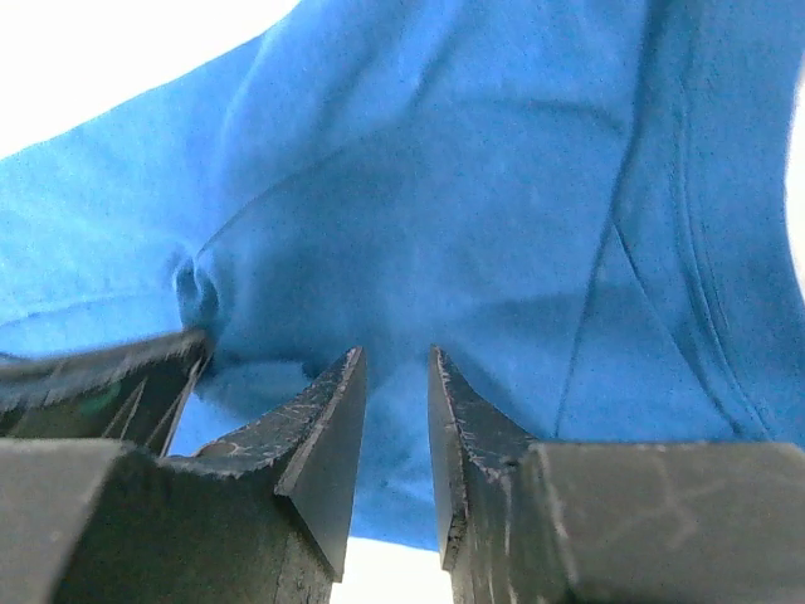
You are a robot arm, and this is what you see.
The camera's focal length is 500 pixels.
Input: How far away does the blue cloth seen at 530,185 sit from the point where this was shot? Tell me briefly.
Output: The blue cloth seen at 530,185 sits 15.6 cm from the camera.
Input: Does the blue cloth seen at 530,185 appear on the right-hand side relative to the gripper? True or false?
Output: True
